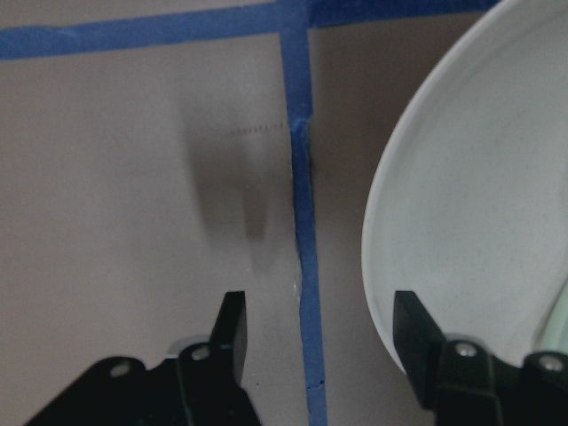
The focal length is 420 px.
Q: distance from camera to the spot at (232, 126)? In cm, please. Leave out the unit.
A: 16.3
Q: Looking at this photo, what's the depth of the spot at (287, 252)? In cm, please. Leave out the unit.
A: 18.5
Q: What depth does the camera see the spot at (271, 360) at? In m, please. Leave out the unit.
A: 0.211
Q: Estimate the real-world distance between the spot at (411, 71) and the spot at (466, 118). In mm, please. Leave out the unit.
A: 27
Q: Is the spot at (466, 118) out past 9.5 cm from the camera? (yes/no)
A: Yes.
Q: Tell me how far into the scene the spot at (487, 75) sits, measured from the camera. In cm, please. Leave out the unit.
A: 14.5
